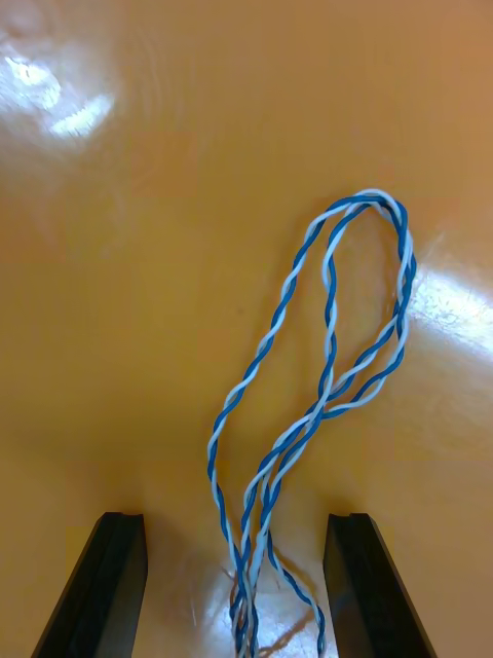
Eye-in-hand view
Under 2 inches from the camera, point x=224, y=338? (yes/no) no
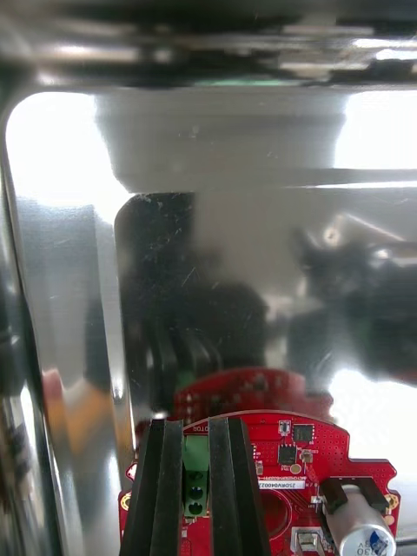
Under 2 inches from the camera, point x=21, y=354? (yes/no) no
